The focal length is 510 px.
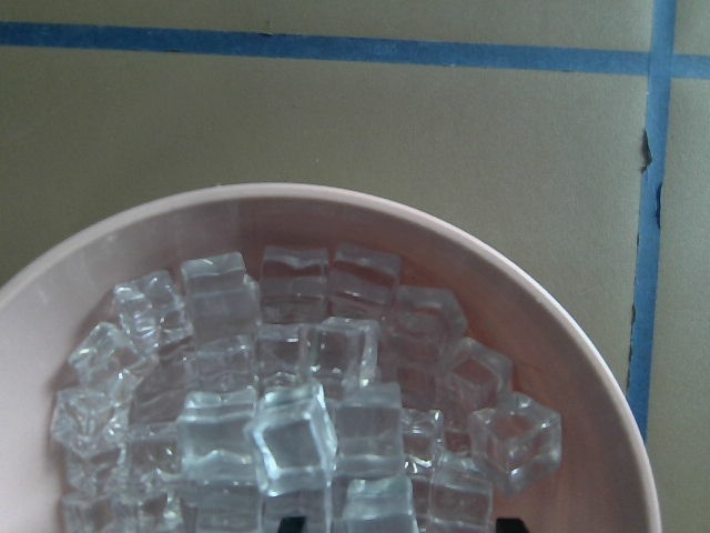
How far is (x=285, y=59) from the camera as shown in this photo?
0.729 feet

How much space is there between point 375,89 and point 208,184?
0.08 m

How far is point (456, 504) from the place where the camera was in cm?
17.6

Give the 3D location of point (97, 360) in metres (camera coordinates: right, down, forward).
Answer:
(-0.087, 0.032, 0.173)

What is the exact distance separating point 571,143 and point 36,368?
22.4cm

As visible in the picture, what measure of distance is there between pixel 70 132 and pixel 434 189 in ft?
0.53

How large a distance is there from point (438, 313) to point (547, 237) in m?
0.08

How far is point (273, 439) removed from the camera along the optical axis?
0.534 ft

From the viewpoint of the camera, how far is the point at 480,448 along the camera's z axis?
17.5 centimetres

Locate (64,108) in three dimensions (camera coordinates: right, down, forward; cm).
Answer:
(-12.6, -6.8, 22.1)

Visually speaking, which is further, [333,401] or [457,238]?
[333,401]

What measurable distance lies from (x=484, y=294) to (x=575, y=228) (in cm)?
9.9

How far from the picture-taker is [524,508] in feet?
0.59

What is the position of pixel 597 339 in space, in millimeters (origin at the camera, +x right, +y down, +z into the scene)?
(109, 34, 232)

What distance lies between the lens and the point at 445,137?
22.5cm

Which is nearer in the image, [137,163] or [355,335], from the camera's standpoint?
[355,335]

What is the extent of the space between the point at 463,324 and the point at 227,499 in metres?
0.10

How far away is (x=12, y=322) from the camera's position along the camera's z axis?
13.6 centimetres

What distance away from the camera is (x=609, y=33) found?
0.737 ft

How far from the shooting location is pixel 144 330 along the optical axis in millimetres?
172

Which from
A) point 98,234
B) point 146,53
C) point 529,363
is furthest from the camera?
point 146,53

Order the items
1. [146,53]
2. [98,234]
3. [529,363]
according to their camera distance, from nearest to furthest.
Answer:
[98,234], [529,363], [146,53]

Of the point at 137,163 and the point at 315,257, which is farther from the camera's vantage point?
the point at 137,163
